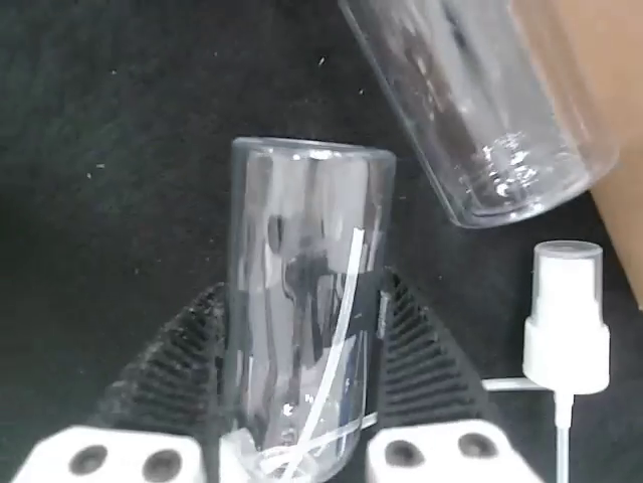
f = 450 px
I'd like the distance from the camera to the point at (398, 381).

about 0.096 m

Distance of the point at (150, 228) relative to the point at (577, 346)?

about 0.145 m

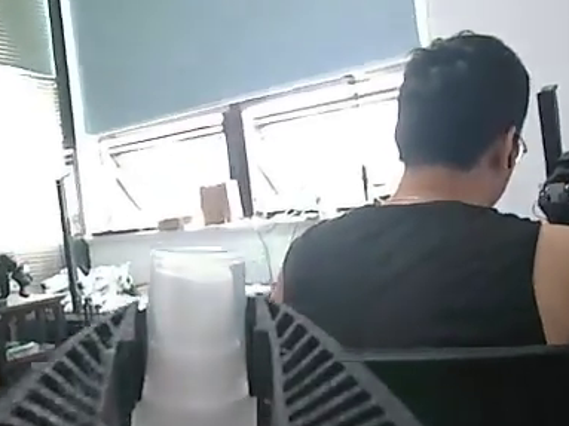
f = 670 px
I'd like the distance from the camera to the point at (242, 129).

about 3.172 m

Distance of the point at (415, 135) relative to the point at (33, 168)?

about 3.208 m

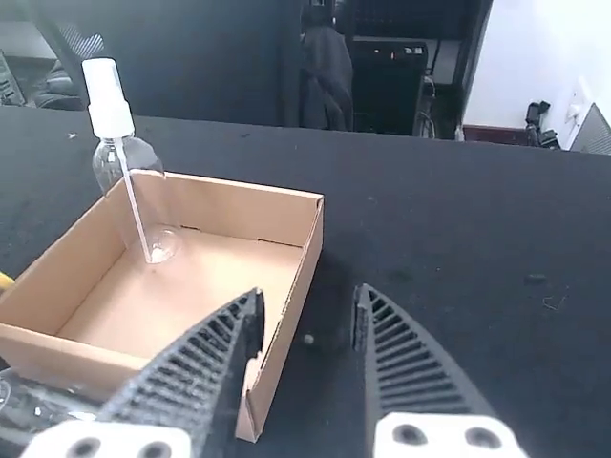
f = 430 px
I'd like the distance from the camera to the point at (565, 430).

about 0.217 m

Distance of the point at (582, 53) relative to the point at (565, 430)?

about 1.173 m

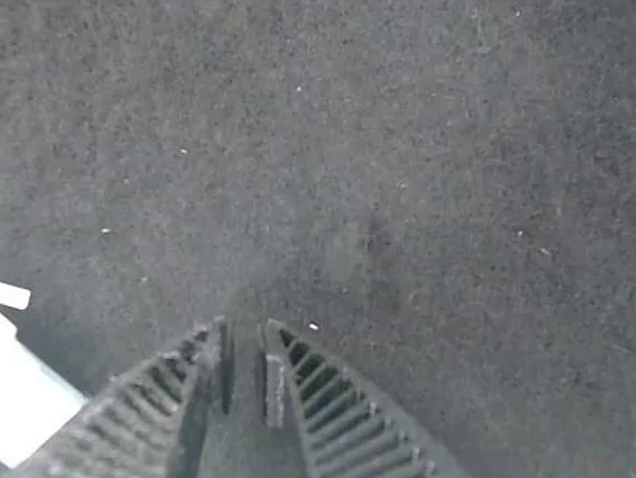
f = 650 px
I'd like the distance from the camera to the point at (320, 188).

about 0.160 m

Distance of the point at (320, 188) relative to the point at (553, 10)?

about 0.075 m

